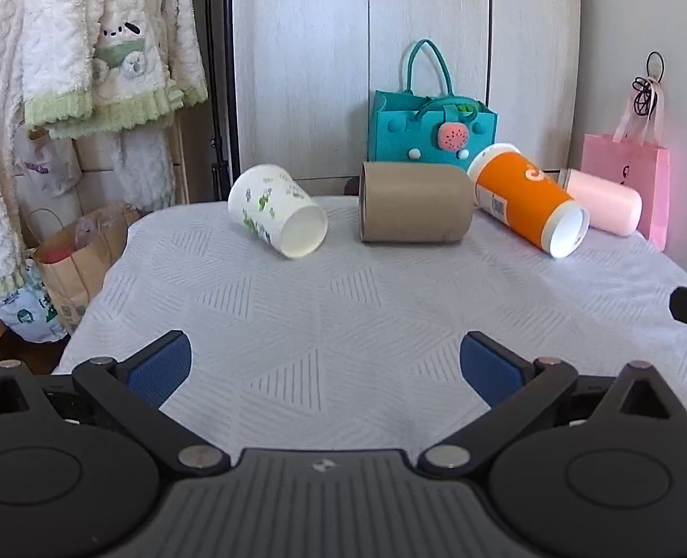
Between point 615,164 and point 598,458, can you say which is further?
point 615,164

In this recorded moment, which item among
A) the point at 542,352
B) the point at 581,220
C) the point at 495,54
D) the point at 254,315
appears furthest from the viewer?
the point at 495,54

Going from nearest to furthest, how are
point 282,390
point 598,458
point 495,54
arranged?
point 598,458
point 282,390
point 495,54

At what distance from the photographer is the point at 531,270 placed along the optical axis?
370mm

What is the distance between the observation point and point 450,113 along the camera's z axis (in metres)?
0.879

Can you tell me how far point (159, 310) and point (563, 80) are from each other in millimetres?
1310

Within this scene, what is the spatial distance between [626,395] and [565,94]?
136.2 centimetres

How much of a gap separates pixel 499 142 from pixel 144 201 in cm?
102.6

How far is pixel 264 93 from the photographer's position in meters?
0.968

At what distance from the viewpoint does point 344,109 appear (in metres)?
1.027

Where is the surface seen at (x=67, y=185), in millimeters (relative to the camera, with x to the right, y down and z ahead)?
(-851, -270, 1078)

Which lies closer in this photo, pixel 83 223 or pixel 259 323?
pixel 259 323

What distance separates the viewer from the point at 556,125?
116.3 cm

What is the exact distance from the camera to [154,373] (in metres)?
0.111

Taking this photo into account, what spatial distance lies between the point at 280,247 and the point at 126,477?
1.046ft

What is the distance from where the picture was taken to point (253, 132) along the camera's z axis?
101.5 centimetres

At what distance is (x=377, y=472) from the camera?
0.197ft

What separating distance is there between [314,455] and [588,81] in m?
1.432

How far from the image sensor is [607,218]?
17.05 inches

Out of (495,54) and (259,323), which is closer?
(259,323)

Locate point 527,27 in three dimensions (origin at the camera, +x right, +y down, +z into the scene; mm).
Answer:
(547, -709, 981)

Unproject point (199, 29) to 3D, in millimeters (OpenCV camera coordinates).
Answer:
(-388, -671, 949)

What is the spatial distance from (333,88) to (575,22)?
2.688 feet
